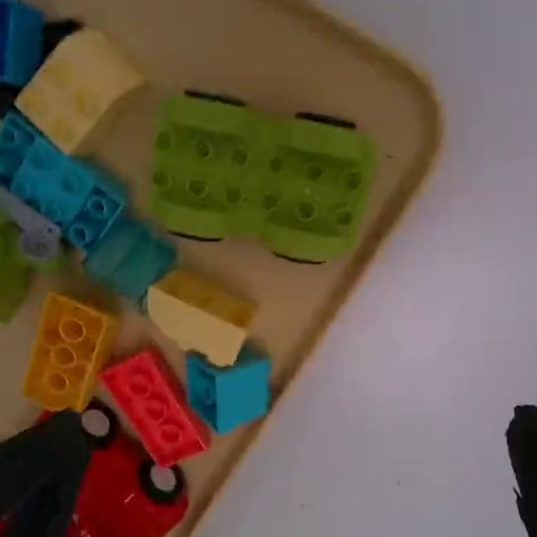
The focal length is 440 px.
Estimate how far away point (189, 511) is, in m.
0.261
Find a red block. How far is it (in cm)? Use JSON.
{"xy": [153, 404], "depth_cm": 23.1}
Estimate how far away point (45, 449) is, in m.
0.079
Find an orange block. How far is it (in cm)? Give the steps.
Position in the image: (68, 352)
Opposite edges: (33, 347), (102, 365)
Apparent size = √((102 − 33)² + (365 − 347)²) = 71 px
Actual size ≈ 3.4 cm
Depth = focal length × actual size ÷ apparent size = 440 × 3.4 ÷ 71 = 21.1 cm
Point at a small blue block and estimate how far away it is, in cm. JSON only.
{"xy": [228, 389], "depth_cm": 20.7}
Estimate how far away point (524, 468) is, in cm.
8.9
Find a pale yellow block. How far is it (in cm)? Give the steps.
Position in the image: (78, 90)
Opposite edges: (38, 127), (117, 48)
Apparent size = √((117 − 38)² + (127 − 48)²) = 112 px
Actual size ≈ 4.9 cm
Depth = focal length × actual size ÷ apparent size = 440 × 4.9 ÷ 112 = 19.2 cm
